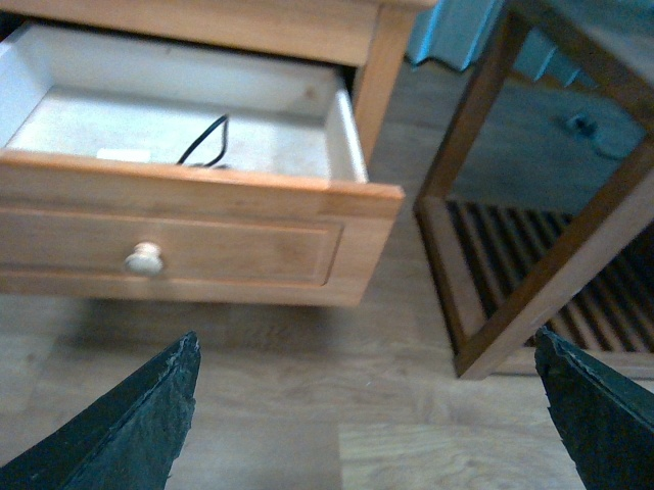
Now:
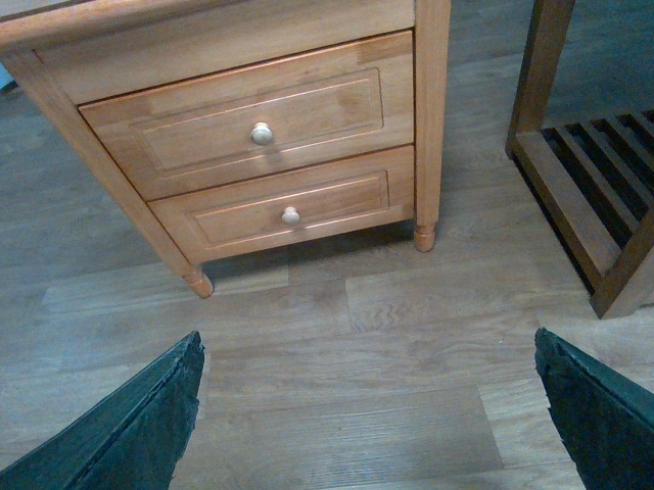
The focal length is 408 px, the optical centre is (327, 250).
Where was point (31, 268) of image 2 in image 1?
out of view
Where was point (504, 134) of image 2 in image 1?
[414, 194]
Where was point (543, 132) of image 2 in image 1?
[446, 202]
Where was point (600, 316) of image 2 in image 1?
[458, 376]
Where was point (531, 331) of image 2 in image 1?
[398, 378]
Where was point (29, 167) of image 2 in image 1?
out of view
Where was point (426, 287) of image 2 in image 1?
[312, 316]
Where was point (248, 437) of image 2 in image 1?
hidden
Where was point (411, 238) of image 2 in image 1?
hidden
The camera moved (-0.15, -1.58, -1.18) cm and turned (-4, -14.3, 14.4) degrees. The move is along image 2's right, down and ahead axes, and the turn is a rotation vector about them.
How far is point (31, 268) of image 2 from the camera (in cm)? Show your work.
Match in image 1: out of view, so can't triangulate
Depth ~ 87.3 cm
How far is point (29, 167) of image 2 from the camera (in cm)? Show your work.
Match in image 1: out of view, so can't triangulate
Depth ~ 111.0 cm
